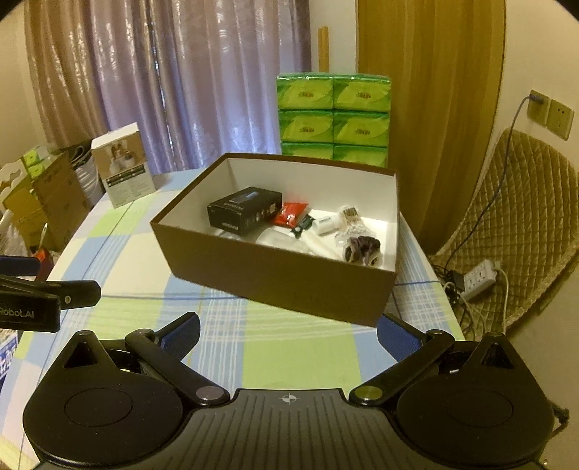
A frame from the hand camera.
camera-to-pixel 185,31 distance (m): 0.953
pixel 135,251 depth from viewpoint (m): 0.489
range to pixel 332,84 (m): 0.510
depth reading for pixel 173,276 (m): 0.439
distance camera to pixel 247,190 (m): 0.529
pixel 253,118 depth value (m): 1.391
pixel 247,190 distance from pixel 253,118 (m): 1.072
